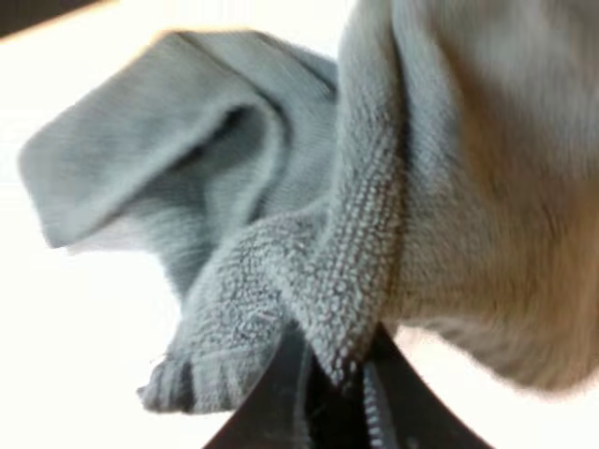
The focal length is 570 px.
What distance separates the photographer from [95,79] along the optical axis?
13.84 inches

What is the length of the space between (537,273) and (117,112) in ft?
0.756

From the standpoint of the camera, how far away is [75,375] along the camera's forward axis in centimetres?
30.6

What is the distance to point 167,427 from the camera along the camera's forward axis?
0.283m

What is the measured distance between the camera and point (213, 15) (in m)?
0.340

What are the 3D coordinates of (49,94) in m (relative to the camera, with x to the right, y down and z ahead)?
(-0.160, -0.086, 0.357)

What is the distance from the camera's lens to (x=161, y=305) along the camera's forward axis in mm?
300

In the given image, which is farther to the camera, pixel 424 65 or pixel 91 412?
pixel 91 412

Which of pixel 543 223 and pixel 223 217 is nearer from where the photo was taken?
pixel 543 223

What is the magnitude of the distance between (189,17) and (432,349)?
24.0 centimetres

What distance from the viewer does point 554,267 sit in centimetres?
18.1

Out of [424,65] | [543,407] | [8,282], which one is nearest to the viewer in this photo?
[424,65]

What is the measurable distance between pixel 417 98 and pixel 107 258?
8.70 inches

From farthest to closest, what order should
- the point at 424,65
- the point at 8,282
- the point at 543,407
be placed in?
the point at 8,282 → the point at 543,407 → the point at 424,65

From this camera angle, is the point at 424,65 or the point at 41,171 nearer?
the point at 424,65

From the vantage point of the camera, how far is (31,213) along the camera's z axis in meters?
0.337

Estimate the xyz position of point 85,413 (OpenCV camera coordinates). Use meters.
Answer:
(-0.114, 0.094, 0.298)

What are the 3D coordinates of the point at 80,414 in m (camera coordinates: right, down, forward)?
(-0.118, 0.095, 0.299)

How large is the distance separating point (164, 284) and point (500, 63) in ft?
0.640

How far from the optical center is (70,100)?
1.151ft

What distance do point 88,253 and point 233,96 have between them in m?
0.125

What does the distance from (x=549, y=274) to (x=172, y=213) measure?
0.178 m

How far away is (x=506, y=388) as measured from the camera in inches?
9.60
